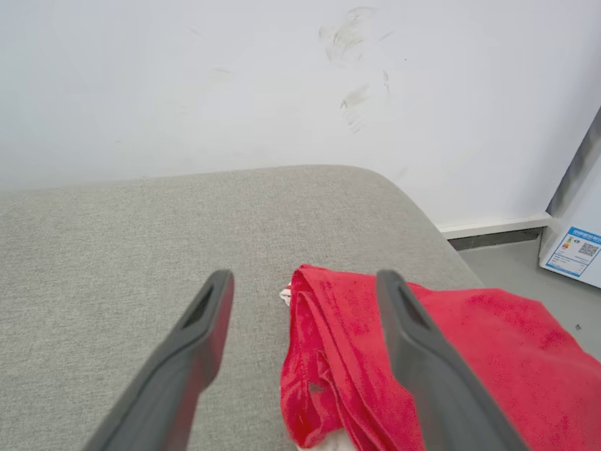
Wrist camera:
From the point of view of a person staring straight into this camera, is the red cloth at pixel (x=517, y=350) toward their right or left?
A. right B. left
B. left
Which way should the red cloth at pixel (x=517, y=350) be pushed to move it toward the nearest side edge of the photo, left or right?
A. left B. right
B. right
